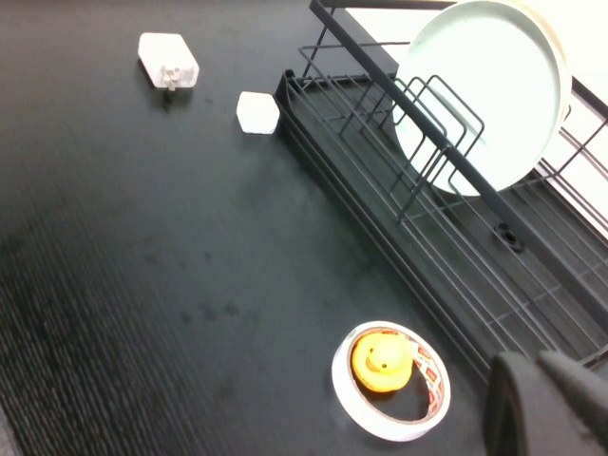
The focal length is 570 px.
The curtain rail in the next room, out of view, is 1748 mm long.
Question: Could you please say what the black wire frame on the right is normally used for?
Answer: Holding dishes to dry

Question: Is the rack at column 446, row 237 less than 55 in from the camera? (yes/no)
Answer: yes

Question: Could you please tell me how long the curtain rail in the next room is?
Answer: 1748 mm

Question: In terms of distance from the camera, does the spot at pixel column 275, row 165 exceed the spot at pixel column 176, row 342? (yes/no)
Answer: yes

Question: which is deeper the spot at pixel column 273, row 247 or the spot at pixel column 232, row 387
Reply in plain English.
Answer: The spot at pixel column 273, row 247 lies farther out.

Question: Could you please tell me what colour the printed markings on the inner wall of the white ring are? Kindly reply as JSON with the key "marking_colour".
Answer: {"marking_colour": "red"}

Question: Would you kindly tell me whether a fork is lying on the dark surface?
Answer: No, there isn't.

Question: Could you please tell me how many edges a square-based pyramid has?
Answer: Eight edges

